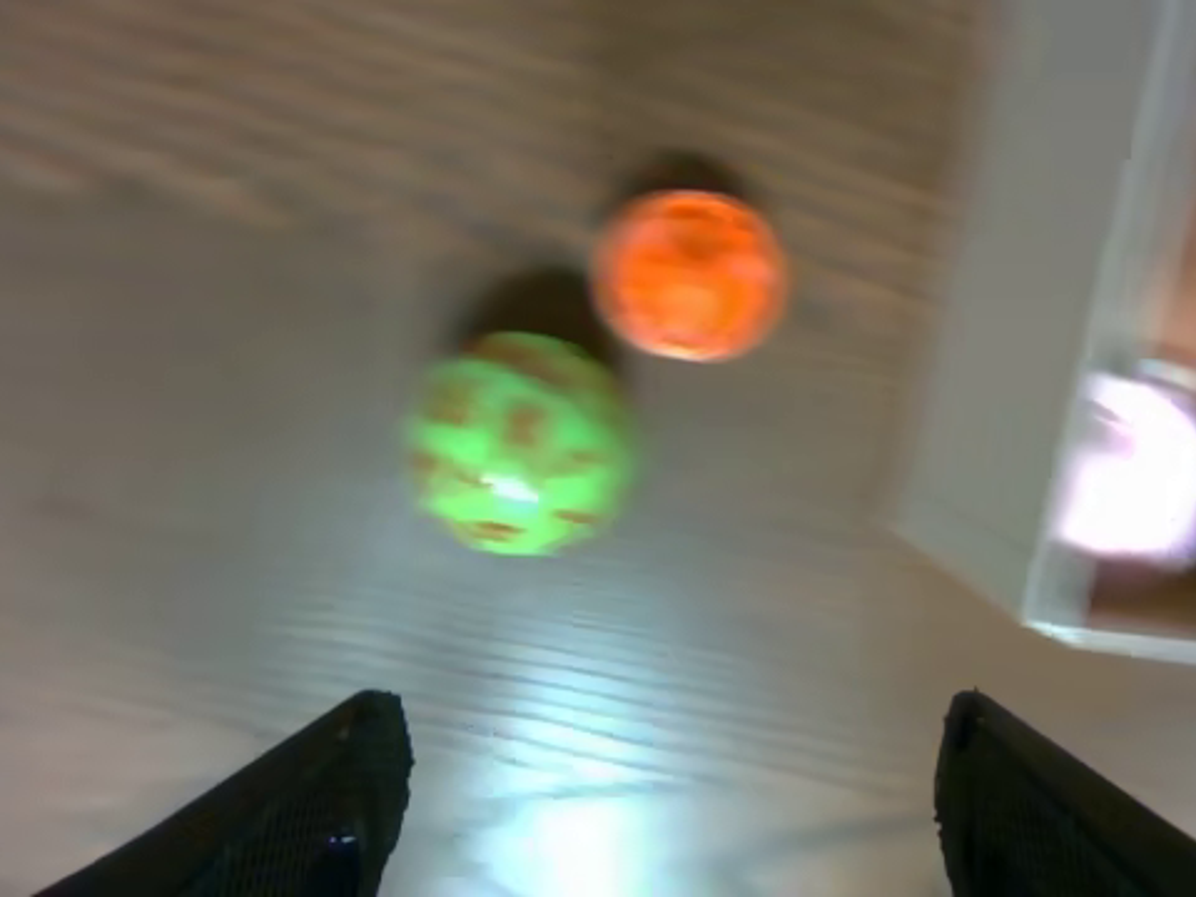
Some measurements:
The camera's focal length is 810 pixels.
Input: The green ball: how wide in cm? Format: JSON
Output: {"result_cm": 6.2}
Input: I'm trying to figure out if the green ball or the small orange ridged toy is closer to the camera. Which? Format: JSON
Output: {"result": "green ball"}
